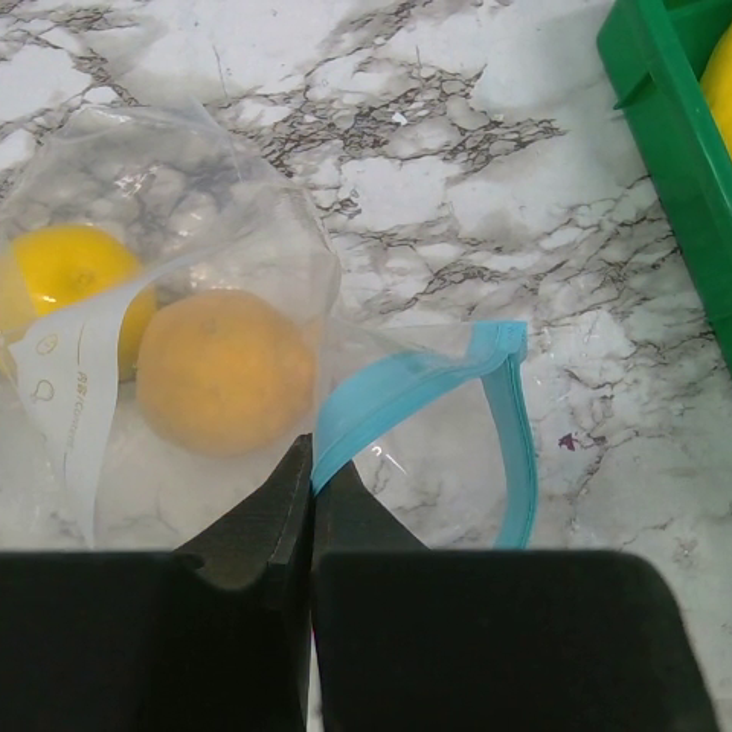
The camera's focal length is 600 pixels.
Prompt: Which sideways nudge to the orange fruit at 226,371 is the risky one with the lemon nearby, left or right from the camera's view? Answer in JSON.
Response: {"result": "left"}

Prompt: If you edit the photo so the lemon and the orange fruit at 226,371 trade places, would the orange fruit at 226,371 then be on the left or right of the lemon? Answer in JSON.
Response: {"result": "left"}

